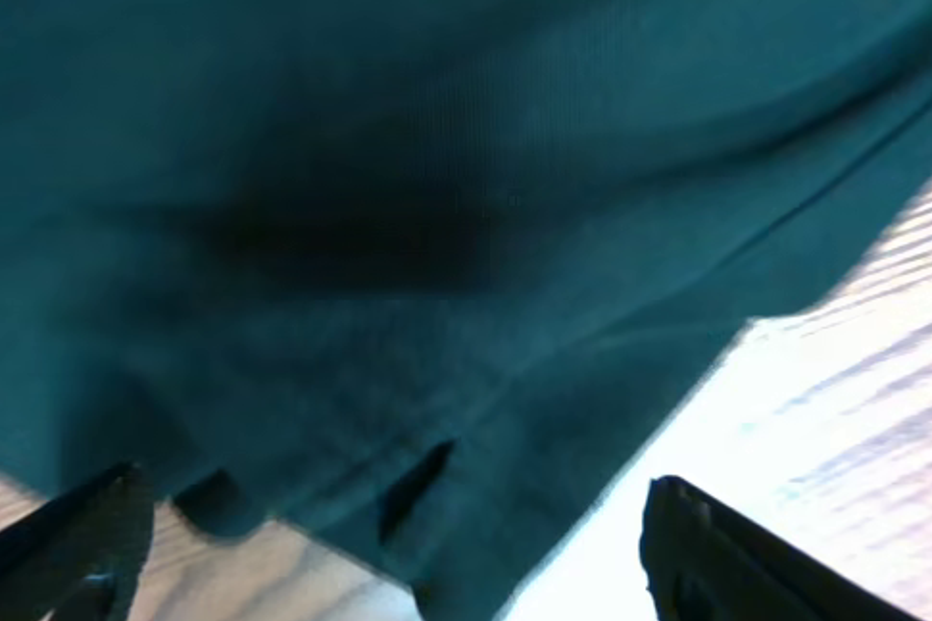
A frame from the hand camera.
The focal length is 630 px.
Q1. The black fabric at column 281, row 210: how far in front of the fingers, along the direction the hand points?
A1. approximately 5.6 centimetres

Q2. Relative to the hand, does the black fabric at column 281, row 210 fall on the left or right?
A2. left

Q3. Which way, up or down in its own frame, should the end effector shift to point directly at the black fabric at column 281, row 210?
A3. up

